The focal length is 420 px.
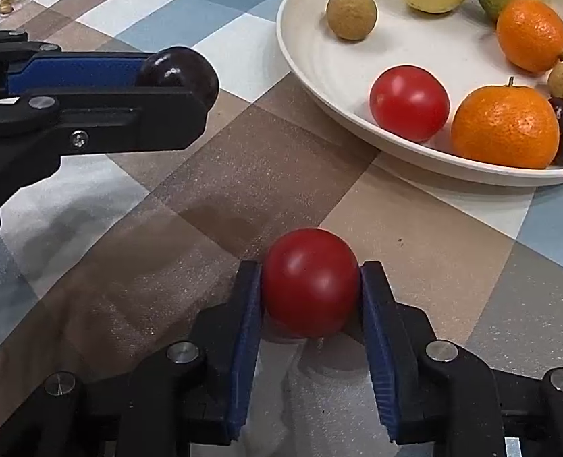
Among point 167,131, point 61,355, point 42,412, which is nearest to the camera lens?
point 42,412

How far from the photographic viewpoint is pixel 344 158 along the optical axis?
177 mm

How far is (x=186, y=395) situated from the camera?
0.248 ft

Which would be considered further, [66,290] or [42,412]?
[66,290]

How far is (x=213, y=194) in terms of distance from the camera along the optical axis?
6.83 inches

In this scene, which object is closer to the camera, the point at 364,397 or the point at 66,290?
the point at 364,397

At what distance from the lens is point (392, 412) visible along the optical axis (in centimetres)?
7.2

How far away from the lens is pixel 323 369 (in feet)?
0.431

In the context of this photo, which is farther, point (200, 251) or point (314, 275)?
point (200, 251)

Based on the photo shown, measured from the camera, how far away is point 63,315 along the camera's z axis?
0.487 ft

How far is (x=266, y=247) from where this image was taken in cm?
15.8

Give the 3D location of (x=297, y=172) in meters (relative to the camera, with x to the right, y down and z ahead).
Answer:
(0.007, -0.024, 0.176)

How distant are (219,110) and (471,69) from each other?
0.457 feet

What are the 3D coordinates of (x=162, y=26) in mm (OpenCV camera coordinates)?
(-85, -137, 254)

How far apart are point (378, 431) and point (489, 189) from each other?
108mm

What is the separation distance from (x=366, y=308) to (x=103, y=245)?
11.3cm

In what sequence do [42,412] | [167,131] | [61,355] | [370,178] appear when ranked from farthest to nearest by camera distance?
[370,178] > [61,355] > [167,131] > [42,412]

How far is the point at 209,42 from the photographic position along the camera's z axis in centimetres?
23.6

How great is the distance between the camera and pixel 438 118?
0.507 ft

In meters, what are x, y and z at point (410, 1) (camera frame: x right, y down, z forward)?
(0.078, -0.138, 0.216)

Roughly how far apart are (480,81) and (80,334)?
8.82 inches

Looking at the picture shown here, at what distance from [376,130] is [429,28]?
0.128m

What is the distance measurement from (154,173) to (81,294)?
2.54 inches
